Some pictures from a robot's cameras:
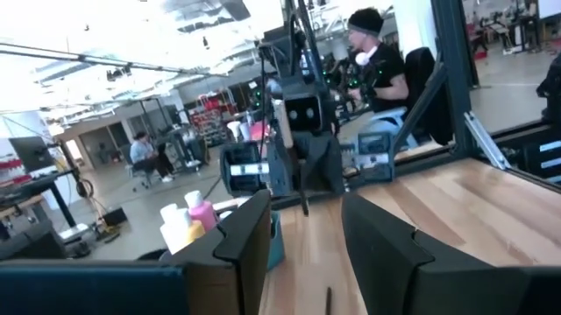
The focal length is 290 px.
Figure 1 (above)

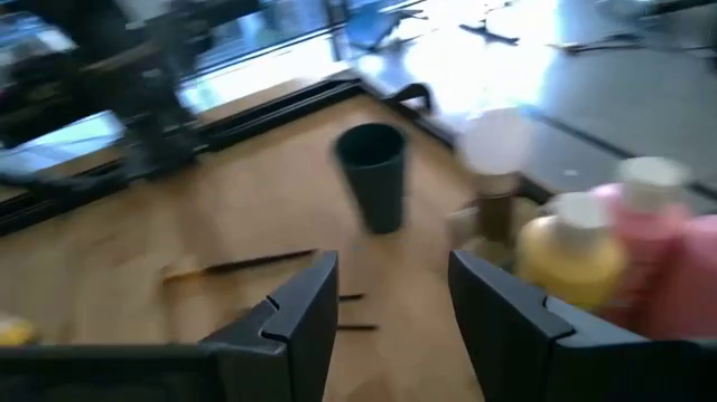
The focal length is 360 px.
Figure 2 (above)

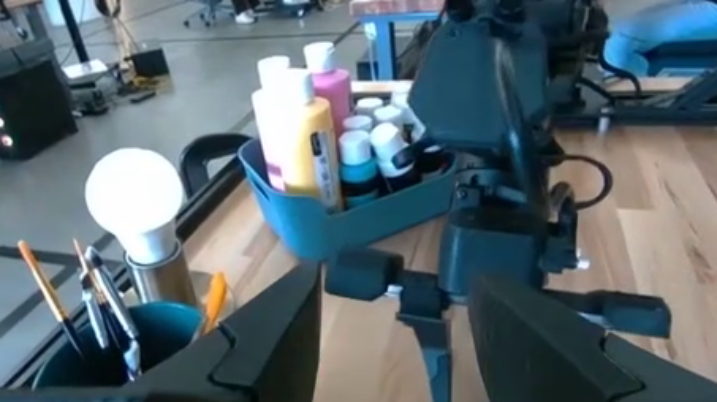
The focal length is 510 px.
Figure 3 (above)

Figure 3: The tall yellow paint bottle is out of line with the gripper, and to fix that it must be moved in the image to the right.
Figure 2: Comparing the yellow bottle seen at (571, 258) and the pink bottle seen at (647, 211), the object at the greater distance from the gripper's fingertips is the pink bottle.
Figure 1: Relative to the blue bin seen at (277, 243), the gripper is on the right.
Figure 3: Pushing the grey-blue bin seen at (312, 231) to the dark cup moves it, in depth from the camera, closer
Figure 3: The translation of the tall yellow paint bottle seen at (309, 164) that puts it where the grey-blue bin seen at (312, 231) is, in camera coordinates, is 0.1 centimeters to the right, 5.6 centimeters down and 1.7 centimeters forward.
